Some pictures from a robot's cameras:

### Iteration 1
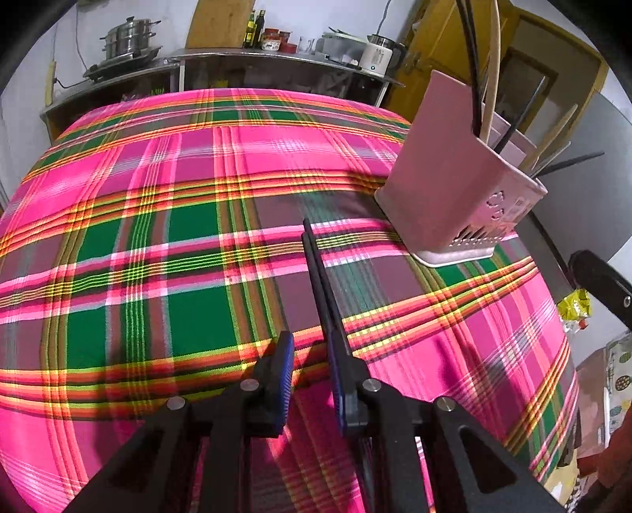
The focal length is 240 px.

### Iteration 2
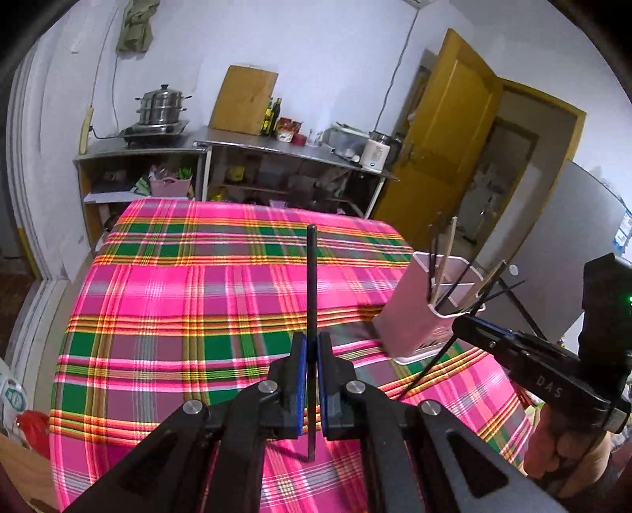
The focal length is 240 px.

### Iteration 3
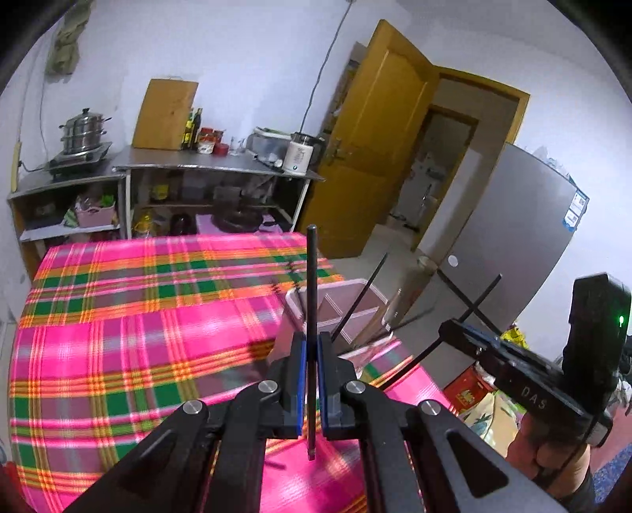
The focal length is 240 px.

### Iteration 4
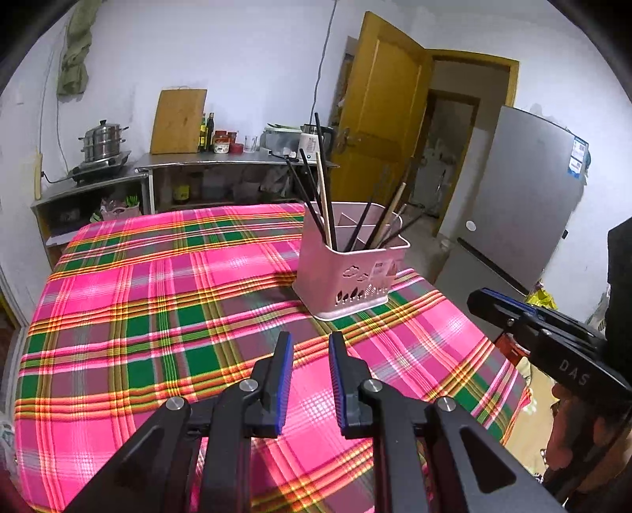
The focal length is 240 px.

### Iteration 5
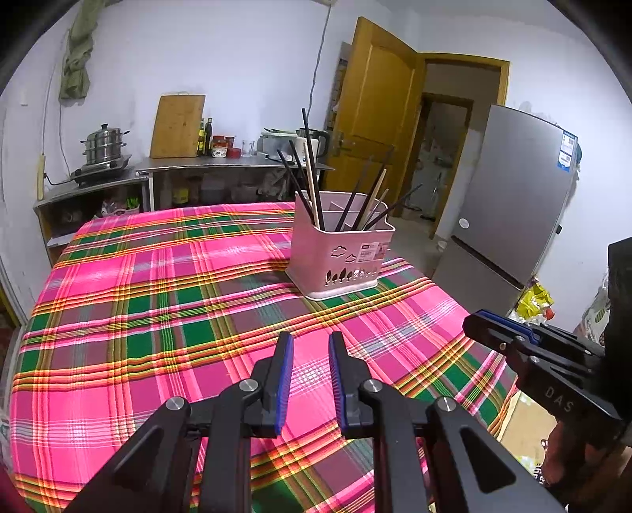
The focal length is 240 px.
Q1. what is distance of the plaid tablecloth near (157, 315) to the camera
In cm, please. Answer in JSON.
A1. {"answer_cm": 27.2}

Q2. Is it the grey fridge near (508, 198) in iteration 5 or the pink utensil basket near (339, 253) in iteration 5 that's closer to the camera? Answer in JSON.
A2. {"answer": "pink utensil basket"}

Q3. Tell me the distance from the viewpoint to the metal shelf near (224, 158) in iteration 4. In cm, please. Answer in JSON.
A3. {"answer_cm": 114.6}

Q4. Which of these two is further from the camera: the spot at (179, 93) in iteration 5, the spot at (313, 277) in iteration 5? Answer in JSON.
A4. {"answer": "spot at (179, 93) in iteration 5"}

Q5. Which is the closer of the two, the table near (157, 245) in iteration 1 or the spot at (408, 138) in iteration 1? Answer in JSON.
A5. {"answer": "table near (157, 245) in iteration 1"}

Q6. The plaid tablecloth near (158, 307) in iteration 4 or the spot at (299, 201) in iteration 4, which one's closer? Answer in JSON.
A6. {"answer": "plaid tablecloth near (158, 307) in iteration 4"}

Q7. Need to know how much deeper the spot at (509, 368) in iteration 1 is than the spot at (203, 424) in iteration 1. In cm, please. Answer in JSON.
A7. {"answer_cm": 9.3}

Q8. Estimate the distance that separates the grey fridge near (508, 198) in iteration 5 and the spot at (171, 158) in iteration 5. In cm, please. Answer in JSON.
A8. {"answer_cm": 185.3}

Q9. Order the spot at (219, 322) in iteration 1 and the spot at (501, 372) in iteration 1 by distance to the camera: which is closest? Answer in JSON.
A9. {"answer": "spot at (219, 322) in iteration 1"}

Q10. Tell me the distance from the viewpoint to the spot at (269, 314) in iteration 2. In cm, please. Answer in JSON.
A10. {"answer_cm": 34.1}

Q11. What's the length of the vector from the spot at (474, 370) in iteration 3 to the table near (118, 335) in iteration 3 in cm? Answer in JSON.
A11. {"answer_cm": 149.7}

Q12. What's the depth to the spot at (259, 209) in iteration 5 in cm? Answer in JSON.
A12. {"answer_cm": 66.5}

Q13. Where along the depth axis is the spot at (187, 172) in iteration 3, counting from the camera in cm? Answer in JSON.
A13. {"answer_cm": 123.5}

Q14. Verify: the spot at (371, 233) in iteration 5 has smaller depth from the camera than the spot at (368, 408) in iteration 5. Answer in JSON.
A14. {"answer": false}

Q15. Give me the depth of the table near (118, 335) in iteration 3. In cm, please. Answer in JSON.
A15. {"answer_cm": 28.3}

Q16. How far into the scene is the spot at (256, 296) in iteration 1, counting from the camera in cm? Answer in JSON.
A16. {"answer_cm": 13.9}

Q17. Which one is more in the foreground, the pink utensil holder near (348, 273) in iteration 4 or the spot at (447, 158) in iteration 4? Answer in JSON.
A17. {"answer": "pink utensil holder near (348, 273) in iteration 4"}

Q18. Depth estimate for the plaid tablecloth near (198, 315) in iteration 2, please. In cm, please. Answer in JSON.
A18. {"answer_cm": 29.7}

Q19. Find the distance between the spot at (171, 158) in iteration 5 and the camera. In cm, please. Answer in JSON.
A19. {"answer_cm": 118.5}

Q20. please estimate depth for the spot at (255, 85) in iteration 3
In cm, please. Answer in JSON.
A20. {"answer_cm": 116.6}

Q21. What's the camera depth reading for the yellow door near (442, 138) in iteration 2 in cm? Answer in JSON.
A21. {"answer_cm": 134.0}

